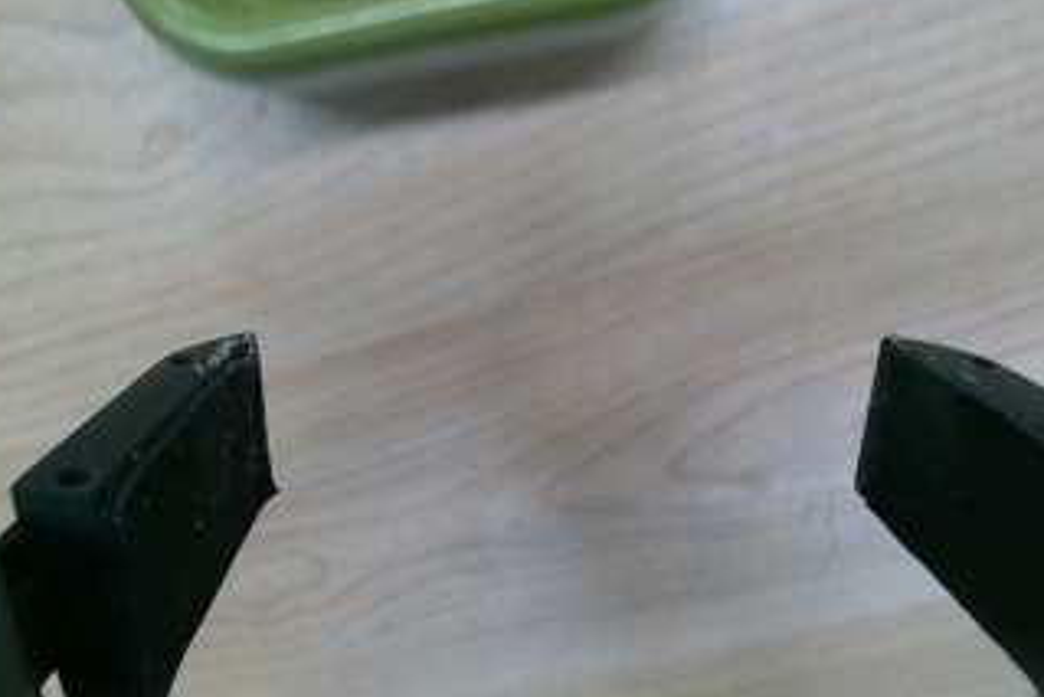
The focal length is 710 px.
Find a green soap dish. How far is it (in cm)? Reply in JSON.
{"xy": [276, 24], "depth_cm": 10.3}
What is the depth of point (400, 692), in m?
0.172
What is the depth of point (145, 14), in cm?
10.1
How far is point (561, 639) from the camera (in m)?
0.165
